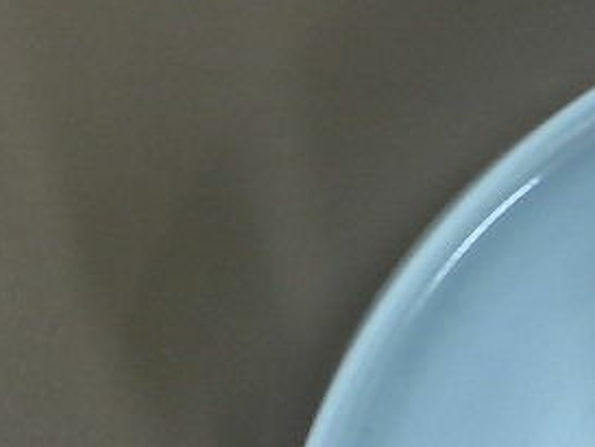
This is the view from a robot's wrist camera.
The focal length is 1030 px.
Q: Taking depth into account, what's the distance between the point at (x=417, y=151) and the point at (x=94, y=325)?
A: About 5.7 centimeters
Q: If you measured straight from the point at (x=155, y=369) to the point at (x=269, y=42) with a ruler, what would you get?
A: About 5.3 centimeters
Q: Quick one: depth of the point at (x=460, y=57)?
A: About 16.1 centimeters
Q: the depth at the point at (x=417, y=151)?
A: About 16.3 centimeters
